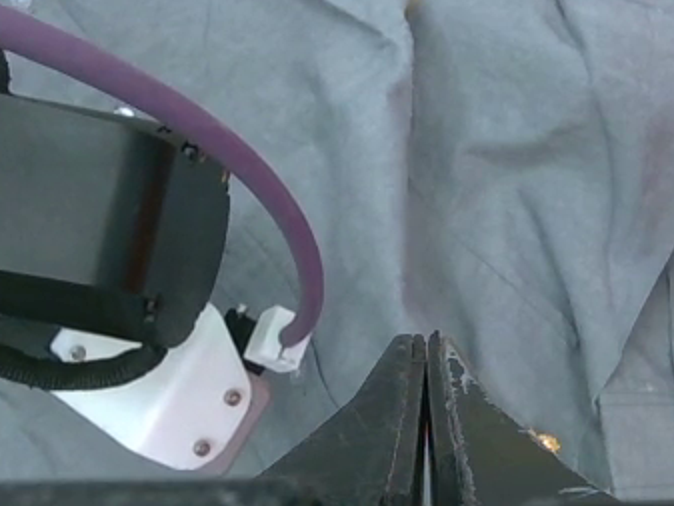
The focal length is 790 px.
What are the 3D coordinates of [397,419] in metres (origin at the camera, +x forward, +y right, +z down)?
(0.100, 0.008, 0.021)

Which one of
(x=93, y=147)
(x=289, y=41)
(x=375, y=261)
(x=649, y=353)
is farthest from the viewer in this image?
(x=289, y=41)

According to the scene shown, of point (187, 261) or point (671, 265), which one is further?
point (671, 265)

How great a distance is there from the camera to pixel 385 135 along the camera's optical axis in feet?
1.13

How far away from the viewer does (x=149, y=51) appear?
0.43 m

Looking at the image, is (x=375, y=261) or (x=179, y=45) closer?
(x=375, y=261)

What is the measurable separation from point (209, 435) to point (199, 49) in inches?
9.05

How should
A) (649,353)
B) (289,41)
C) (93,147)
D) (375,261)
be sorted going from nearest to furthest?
(93,147)
(375,261)
(649,353)
(289,41)

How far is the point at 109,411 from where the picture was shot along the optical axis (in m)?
0.27

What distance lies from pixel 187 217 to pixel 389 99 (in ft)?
0.59

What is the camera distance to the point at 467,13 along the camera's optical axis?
39.2 centimetres

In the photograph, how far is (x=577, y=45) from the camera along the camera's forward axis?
36.9 cm

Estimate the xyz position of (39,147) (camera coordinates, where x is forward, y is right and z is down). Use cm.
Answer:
(17.6, -6.3, -2.3)

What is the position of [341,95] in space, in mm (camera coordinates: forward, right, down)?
(368, 2, -73)

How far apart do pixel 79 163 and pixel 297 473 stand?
11.3cm

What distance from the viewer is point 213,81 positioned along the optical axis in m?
0.42

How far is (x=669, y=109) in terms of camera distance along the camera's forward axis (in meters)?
0.36

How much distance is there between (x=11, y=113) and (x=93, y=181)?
23mm

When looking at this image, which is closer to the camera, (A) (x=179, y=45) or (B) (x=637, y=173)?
(B) (x=637, y=173)

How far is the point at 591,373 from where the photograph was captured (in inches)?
13.87

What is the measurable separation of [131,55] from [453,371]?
1.183 ft

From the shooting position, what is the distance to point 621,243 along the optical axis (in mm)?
367

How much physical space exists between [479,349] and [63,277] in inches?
9.41
